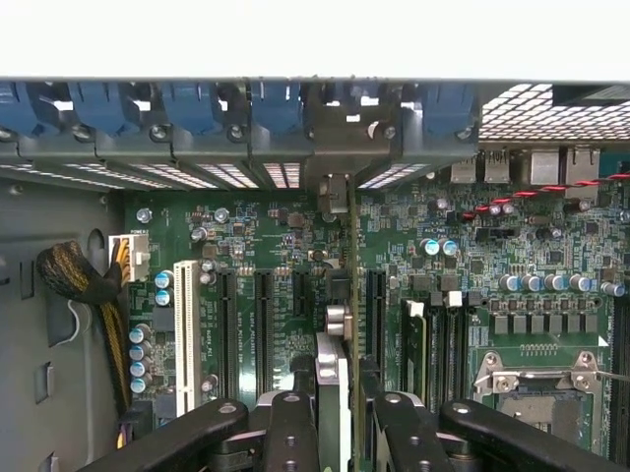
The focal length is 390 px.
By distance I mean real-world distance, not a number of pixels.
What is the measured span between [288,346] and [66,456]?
0.366ft

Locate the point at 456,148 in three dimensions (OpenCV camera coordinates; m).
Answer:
(0.039, -0.025, 0.105)

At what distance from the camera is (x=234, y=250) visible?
0.696 ft

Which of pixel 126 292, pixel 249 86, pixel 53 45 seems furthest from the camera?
pixel 126 292

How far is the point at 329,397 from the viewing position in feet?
0.415

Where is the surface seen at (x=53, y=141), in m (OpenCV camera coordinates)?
(-0.068, -0.026, 0.100)

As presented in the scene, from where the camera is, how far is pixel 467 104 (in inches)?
3.59

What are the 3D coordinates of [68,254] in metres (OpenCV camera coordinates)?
(-0.093, 0.005, 0.145)

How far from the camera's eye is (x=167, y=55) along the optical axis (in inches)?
2.39

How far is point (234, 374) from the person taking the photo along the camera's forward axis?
21.3 centimetres

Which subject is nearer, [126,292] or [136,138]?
[136,138]

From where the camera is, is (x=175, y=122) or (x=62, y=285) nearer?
(x=175, y=122)

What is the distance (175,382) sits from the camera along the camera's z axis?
0.213 m

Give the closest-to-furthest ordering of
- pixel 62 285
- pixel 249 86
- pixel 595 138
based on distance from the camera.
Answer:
1. pixel 249 86
2. pixel 62 285
3. pixel 595 138

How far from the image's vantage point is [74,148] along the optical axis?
0.333ft

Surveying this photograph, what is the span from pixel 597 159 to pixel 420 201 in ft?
0.281

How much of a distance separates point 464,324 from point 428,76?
0.180 metres

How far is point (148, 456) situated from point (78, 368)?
127 mm

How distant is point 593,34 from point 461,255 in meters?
0.163

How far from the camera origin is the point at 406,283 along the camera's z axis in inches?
8.50

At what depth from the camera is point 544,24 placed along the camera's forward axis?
6.3 cm

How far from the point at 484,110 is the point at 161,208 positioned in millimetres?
163

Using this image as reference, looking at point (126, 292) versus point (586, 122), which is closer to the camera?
point (586, 122)
